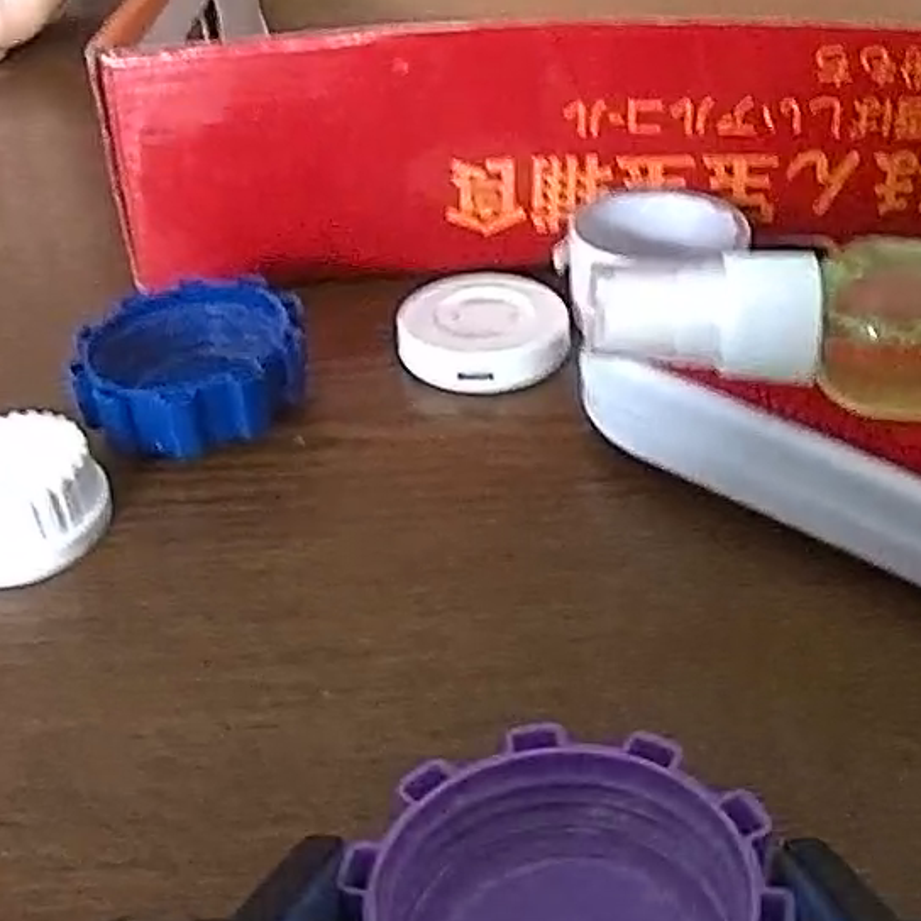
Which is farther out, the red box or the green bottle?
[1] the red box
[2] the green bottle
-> 1
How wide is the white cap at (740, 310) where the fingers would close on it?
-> 0.019 m
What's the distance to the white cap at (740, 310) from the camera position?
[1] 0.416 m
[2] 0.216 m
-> 2
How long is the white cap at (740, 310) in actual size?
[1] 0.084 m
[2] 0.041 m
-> 2
